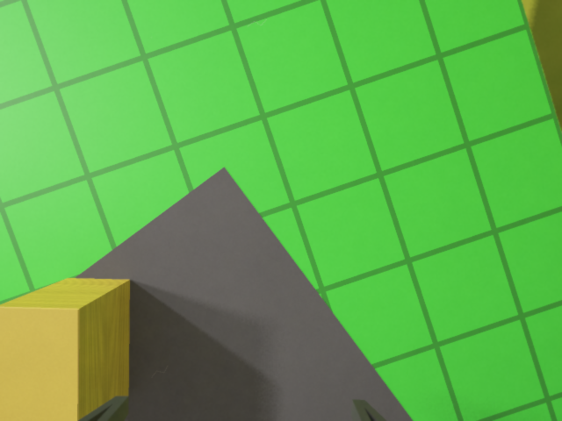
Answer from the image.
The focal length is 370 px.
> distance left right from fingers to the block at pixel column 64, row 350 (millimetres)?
71 millimetres left
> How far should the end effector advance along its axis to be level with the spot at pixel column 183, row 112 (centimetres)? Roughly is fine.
Approximately 8 centimetres
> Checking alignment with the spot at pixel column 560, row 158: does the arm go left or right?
Right
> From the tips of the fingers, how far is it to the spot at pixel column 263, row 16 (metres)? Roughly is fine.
Approximately 0.17 metres
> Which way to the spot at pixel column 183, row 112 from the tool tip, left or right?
Left
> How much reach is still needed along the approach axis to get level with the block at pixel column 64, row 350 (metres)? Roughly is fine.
Approximately 0.03 metres
